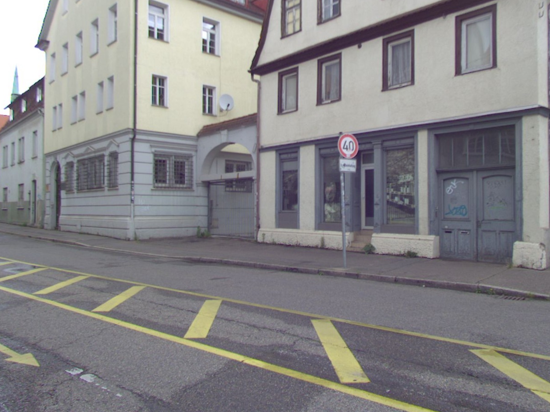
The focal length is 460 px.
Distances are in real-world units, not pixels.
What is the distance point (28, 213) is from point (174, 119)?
54.3 feet

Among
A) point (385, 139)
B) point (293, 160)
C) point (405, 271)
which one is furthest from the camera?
point (293, 160)

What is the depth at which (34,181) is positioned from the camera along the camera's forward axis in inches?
1158

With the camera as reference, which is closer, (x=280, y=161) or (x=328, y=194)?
(x=328, y=194)

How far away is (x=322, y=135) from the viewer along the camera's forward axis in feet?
50.1

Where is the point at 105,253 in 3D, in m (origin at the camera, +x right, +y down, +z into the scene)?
(-5.74, 1.57, 15.61)

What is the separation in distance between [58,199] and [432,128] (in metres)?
22.5

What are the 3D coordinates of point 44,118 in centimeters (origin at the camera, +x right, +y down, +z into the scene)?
(-1395, -519, 2773)

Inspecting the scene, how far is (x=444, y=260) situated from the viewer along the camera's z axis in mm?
11981

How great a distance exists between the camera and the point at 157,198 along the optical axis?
19.9 metres

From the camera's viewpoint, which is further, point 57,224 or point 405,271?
point 57,224

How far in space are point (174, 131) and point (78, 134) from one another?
614 cm

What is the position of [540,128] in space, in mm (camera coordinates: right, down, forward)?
(6090, -1735, 10361)

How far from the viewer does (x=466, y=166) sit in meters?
11.9

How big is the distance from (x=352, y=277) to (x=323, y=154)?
610cm

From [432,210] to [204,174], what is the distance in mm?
11624

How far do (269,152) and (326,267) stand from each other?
712 cm

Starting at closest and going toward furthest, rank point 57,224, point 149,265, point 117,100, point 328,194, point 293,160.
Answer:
point 149,265 < point 328,194 < point 293,160 < point 117,100 < point 57,224

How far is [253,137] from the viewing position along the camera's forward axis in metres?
18.1

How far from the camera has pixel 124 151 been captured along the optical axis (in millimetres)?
19345

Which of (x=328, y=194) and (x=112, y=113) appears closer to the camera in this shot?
(x=328, y=194)

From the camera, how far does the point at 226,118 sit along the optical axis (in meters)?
22.0

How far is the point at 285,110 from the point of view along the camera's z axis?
55.4 feet
